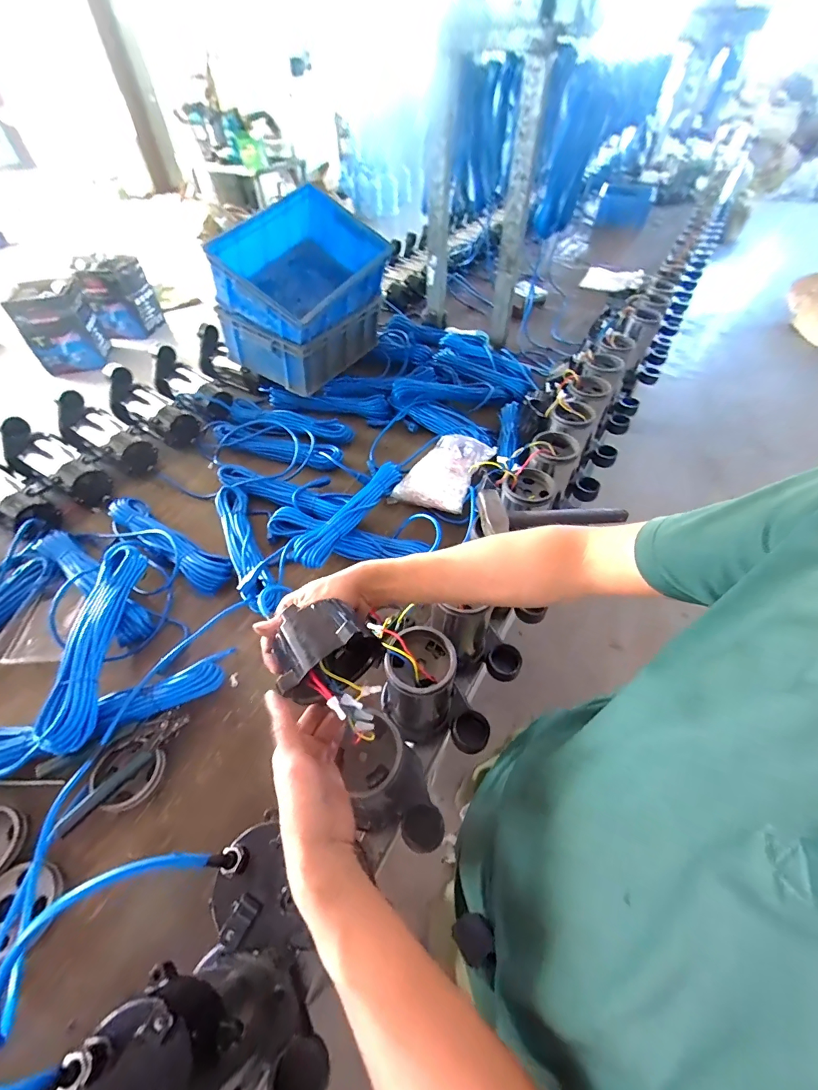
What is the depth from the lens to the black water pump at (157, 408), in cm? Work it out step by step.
Opposite edges: (108, 376), (199, 439)
Physical size across the view ~ 29.3 cm
Apparent size = sqrt((199 - 108)**2 + (439 - 376)**2) = 111 px
Focal length ~ 410 px
Distance = focal length * physical size / apparent size = 410 * 29.3 / 111 = 108.2 cm
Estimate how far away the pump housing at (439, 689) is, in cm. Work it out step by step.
Opposite edges: (411, 626), (470, 754)
Physical size across the view ~ 19.6 cm
Apparent size = sqrt((470 - 411)**2 + (754 - 626)**2) = 141 px
Distance = focal length * physical size / apparent size = 410 * 19.6 / 141 = 57.0 cm
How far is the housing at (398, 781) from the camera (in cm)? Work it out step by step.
Opposite edges: (371, 709), (425, 853)
Physical size across the view ~ 18.6 cm
Apparent size = sqrt((425 - 371)**2 + (853 - 709)**2) = 154 px
Distance = focal length * physical size / apparent size = 410 * 18.6 / 154 = 49.5 cm
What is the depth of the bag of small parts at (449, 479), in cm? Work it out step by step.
Opposite edges: (463, 435), (421, 508)
Physical size across the view ~ 19.5 cm
Apparent size = sqrt((463 - 421)**2 + (508 - 435)**2) = 84 px
Distance = focal length * physical size / apparent size = 410 * 19.5 / 84 = 95.2 cm
